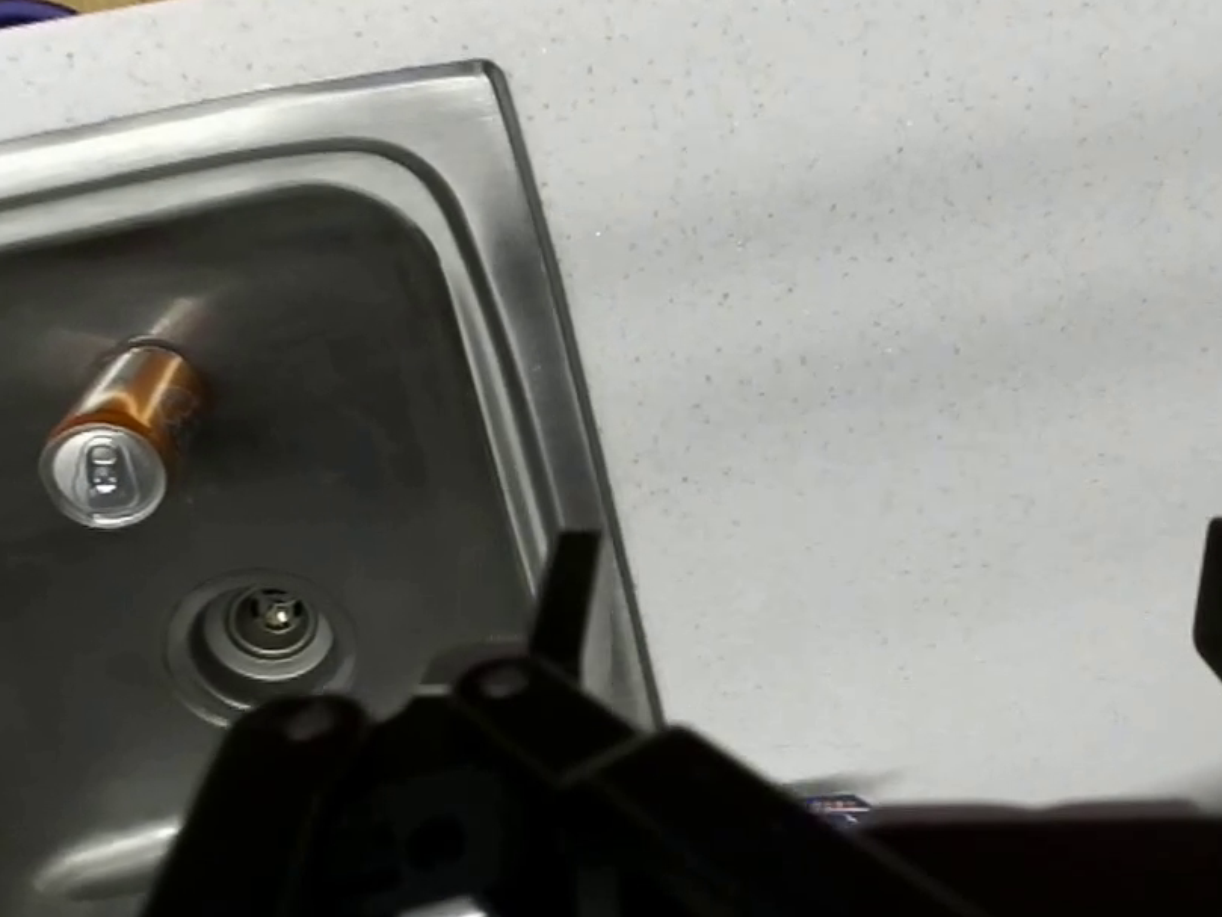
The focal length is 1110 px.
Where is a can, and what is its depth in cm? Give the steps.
Pixel: (139, 407)
Endpoints: (68, 412), (175, 457)
Apparent size = √((175 - 68)² + (457 - 412)²) = 116 px
True size ≈ 5.2 cm
Depth = focal length × true size / apparent size = 1110 × 5.2 / 116 = 49.8 cm
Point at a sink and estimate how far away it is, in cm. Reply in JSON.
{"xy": [505, 287], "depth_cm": 49.7}
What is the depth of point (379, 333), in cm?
62.4
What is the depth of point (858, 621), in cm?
60.8
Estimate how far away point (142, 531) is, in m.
0.65
